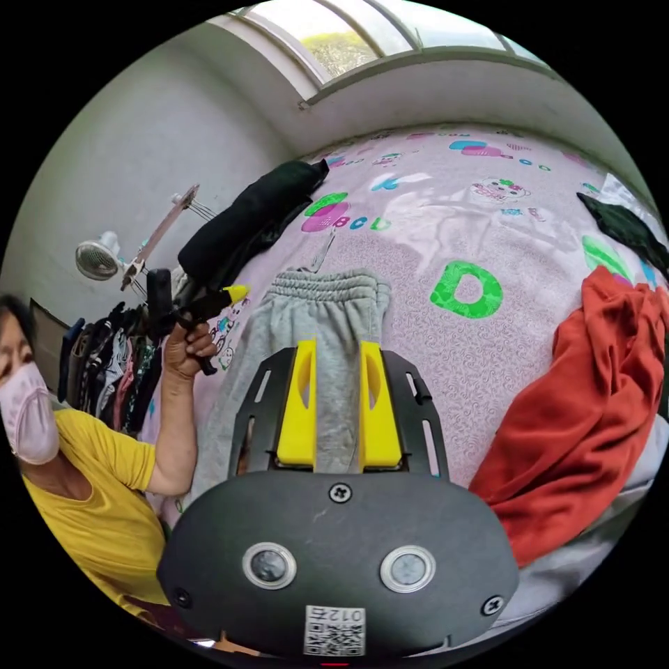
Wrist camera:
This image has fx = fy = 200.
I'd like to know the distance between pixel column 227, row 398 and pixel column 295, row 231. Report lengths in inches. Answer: 17.4in
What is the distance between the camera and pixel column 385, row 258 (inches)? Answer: 11.0in
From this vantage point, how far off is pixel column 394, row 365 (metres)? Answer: 0.096m
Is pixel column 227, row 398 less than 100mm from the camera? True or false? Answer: false
